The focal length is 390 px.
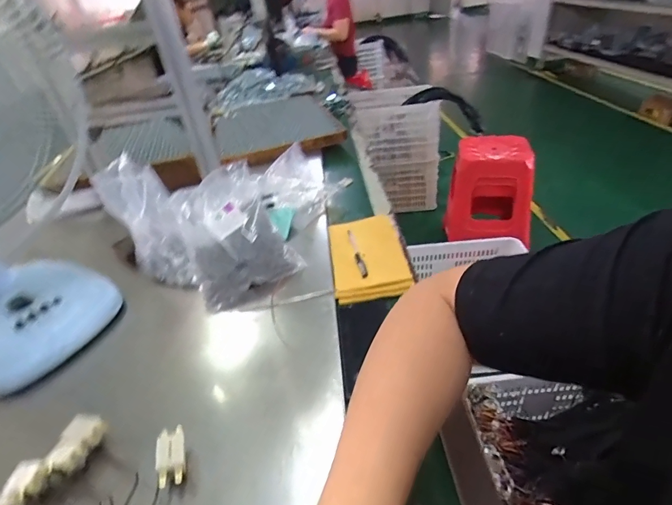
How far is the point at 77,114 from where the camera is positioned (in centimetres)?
87.4

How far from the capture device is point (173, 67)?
0.81 metres

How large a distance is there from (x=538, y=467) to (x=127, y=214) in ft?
3.09

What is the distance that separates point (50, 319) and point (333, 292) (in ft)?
1.42

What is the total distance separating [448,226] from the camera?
206.5 centimetres

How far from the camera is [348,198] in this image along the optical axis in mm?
908

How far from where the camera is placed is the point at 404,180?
2.36 meters

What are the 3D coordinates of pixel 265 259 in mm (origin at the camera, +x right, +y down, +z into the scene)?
(-120, 12, 654)

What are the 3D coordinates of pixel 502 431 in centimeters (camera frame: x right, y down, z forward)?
(36.1, 38.8, 84.5)

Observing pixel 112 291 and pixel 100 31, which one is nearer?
pixel 112 291

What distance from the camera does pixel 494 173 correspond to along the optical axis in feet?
5.46

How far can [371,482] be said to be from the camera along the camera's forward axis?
26.5 centimetres

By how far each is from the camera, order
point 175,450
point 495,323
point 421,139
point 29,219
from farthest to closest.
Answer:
point 421,139 > point 29,219 > point 175,450 > point 495,323

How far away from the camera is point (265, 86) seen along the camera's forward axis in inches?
68.33

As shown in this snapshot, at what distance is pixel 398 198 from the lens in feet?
7.70

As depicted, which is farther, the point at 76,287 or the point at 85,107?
the point at 85,107

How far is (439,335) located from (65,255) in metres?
1.06

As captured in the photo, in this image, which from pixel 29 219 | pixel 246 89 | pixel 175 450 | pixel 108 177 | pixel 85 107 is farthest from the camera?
pixel 246 89

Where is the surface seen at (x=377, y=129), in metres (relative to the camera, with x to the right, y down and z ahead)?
(0.232, -0.687, 2.168)

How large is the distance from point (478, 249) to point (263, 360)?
1.07 metres

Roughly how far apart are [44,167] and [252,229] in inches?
24.68

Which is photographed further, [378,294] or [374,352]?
[378,294]

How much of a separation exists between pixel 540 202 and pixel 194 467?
2.30 metres
